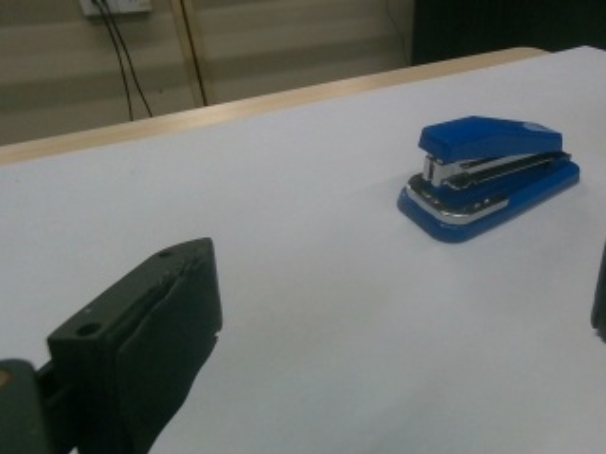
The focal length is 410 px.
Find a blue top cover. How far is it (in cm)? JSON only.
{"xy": [470, 137], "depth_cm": 22.8}
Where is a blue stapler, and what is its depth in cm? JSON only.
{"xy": [496, 166], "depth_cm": 26.2}
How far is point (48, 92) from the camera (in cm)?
112.2
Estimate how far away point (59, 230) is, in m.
0.248
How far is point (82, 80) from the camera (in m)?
1.155
